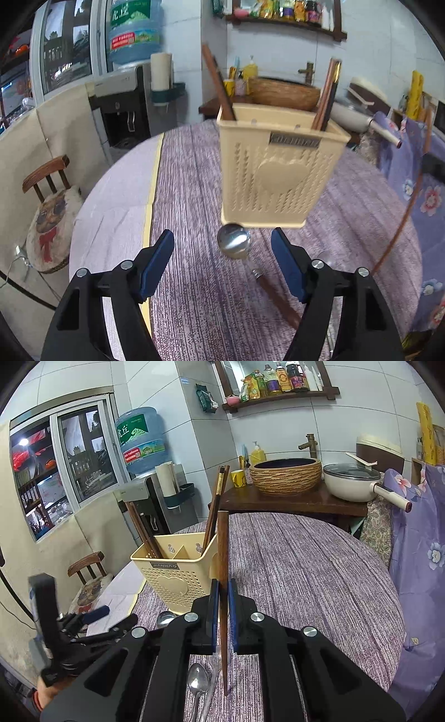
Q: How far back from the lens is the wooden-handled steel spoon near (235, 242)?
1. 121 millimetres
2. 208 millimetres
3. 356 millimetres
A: 2. 208 millimetres
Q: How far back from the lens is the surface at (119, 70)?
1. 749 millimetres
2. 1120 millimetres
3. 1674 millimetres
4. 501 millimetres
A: 4. 501 millimetres
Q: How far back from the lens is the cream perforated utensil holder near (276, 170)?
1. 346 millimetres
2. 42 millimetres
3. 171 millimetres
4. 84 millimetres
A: 3. 171 millimetres
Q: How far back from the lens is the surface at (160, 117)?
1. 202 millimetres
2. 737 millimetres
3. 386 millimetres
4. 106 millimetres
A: 2. 737 millimetres
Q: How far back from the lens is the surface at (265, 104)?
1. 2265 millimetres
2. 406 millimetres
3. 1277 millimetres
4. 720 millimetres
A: 4. 720 millimetres
